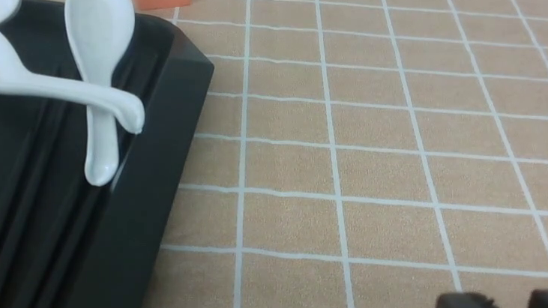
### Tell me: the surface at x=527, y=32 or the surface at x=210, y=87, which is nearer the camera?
The surface at x=210, y=87.

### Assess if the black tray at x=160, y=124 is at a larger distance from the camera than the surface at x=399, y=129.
No.

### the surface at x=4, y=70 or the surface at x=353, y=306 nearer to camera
The surface at x=353, y=306.

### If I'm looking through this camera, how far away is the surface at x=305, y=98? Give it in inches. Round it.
15 inches.

